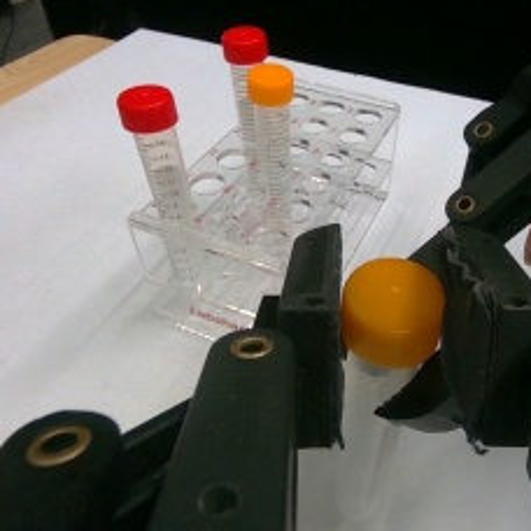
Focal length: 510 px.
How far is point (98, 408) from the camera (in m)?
0.235
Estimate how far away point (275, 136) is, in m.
0.237
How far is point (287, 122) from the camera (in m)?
0.236
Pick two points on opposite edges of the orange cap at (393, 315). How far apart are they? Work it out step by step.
Actual size ≈ 2.1 cm
Opposite edges: (393, 257), (393, 369)
Size in the image = 369 − 257 = 112 px
